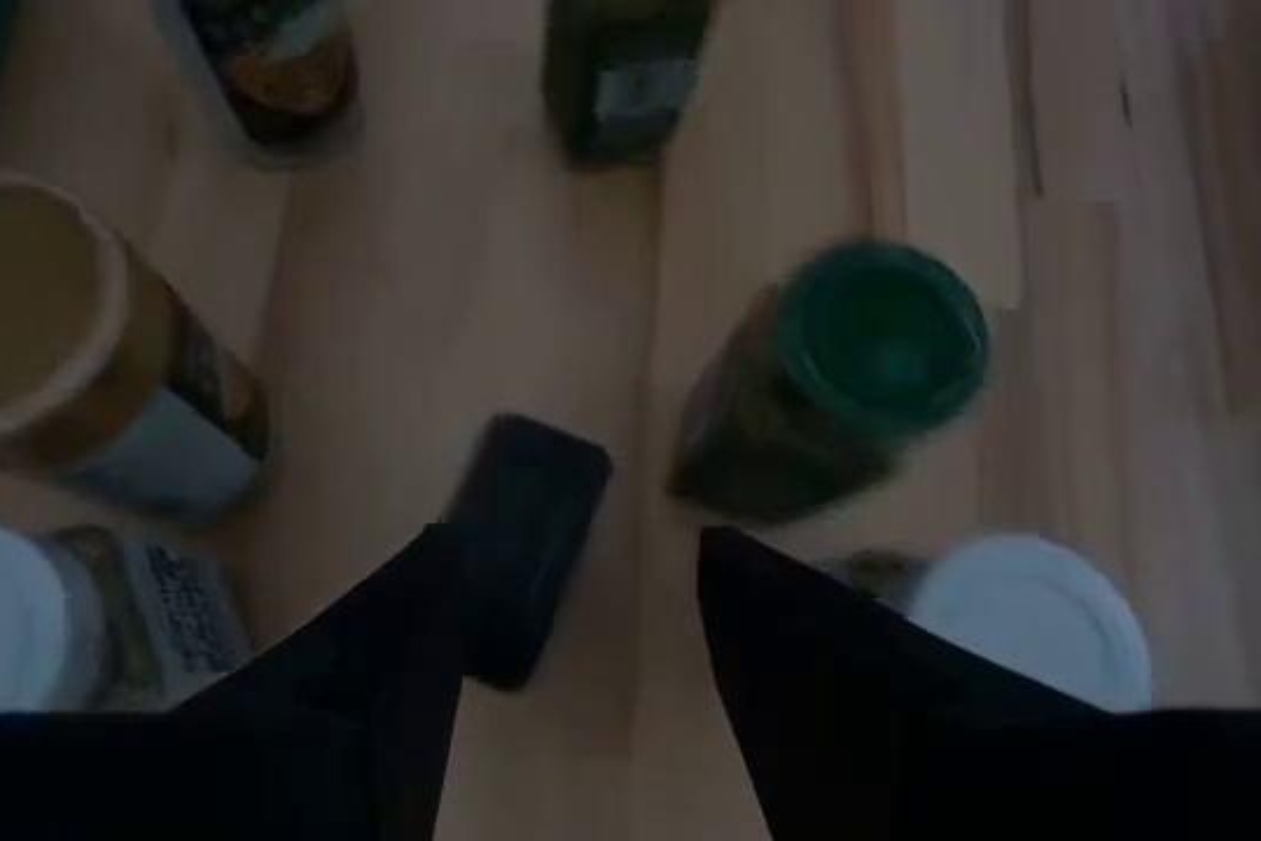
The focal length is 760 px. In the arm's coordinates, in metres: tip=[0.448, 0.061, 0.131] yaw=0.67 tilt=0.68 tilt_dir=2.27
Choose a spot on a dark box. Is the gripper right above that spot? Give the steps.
Dark box: pixel (526, 543)
Going straight down, the gripper lands at: (574, 594)
Error right in the image ≈ -0.010 m
Error up in the image ≈ 0.010 m
Image right, in the arm's axes = (cos(yaw), sin(yaw)) = (cos(0.67), sin(0.67)) = (0.784, 0.621)
Image up, in the arm's axes = (-sin(yaw), cos(yaw)) = (-0.621, 0.784)
Move = error right × image right + error up × image up = -0.010 × (0.784, 0.621) + 0.010 × (-0.621, 0.784) = (-0.014, 0.002) m
Target = tip + move = (0.448, 0.061) + (-0.014, 0.002) = (0.434, 0.063) m
Length of the move = √((-0.014)² + 0.002²) = 0.014 m
Lined up (within 0.02 m)? 0.014 < 0.02, so yes
